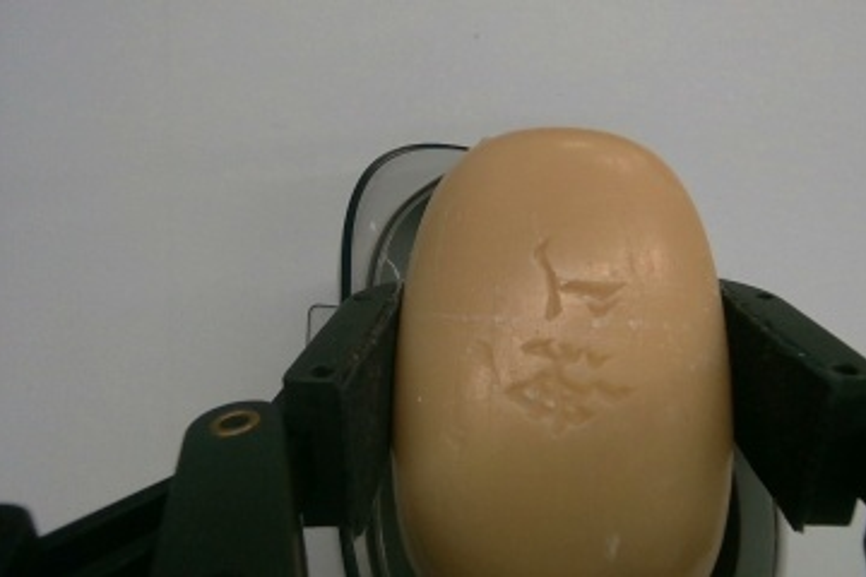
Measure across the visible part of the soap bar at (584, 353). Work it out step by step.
Real size ≈ 5.1 cm
Endpoints: (398, 353), (725, 353)
Apparent size = 725 − 398 = 327 px
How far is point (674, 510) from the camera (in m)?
0.072
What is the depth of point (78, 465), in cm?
13.9
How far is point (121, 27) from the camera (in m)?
0.215
